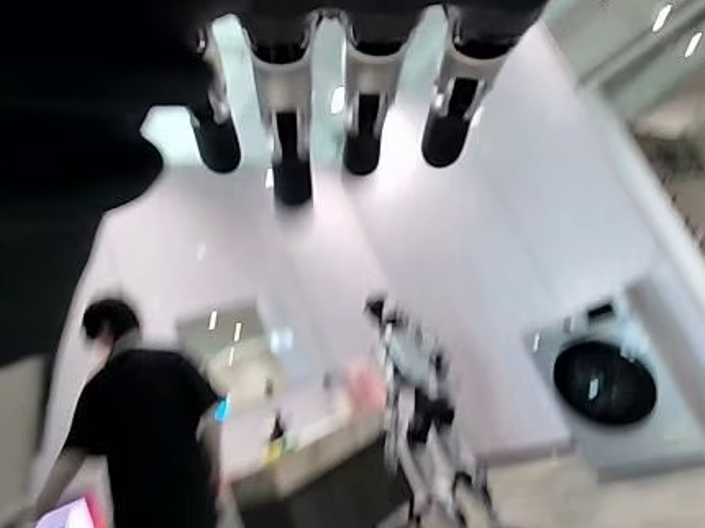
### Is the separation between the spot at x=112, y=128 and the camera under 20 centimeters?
yep

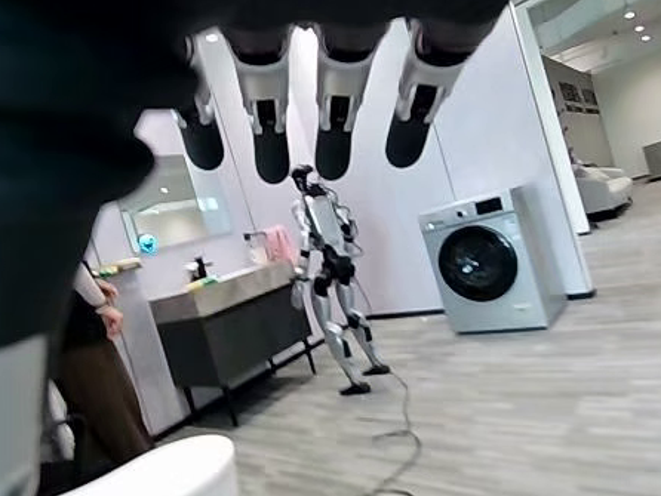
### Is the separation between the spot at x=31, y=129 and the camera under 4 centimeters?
nope

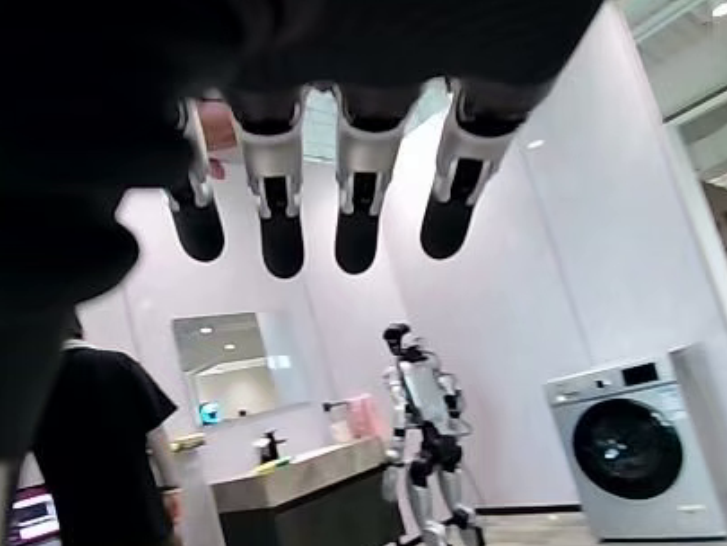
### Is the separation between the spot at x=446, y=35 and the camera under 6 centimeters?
nope

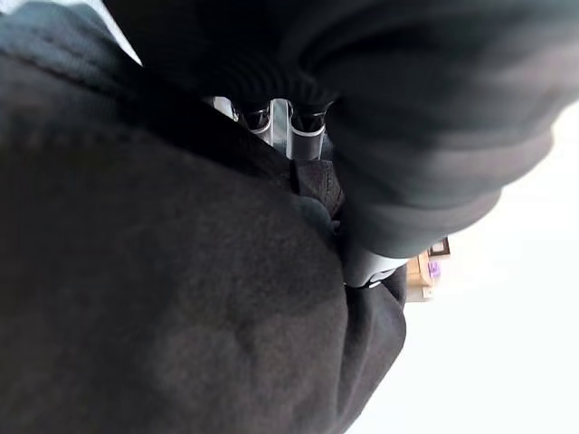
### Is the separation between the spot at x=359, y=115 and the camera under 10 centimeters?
yep

